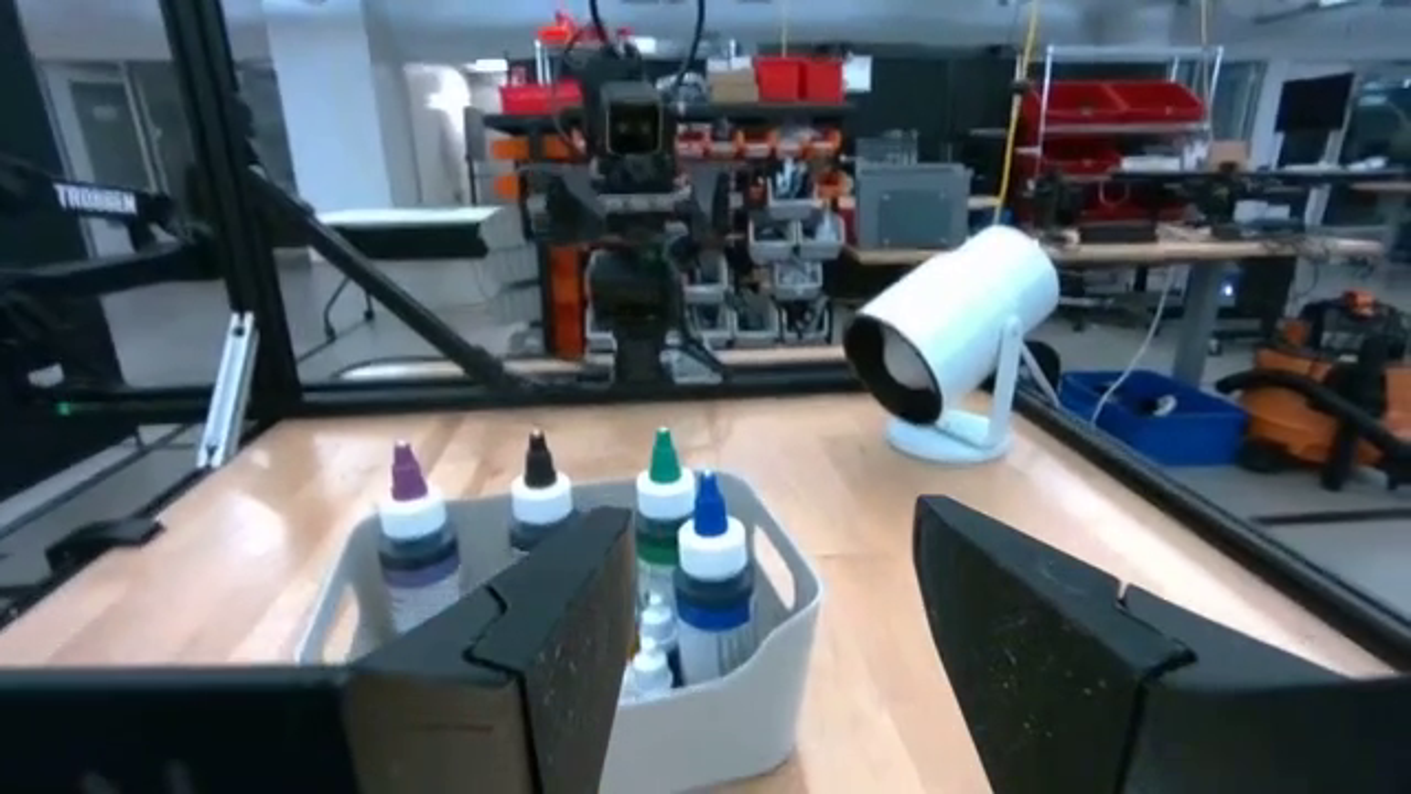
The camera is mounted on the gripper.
Q1. Toward which side of the frame must the purple-capped bottle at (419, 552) be moved to get to the white cylinder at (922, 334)? Say left or right.
A1. Right

Q2. Taking the white cylinder as the reference, is the purple-capped bottle farther or closer from the camera's point of view?
A2. Closer

Q3. I'm curious, is the white cylinder narrower than 200 mm? Write 1 for yes and 0 for no.
A3. 1

Q4. On the screen, to get to the white cylinder, which vertical direction does the purple-capped bottle need to take?
A4. Up

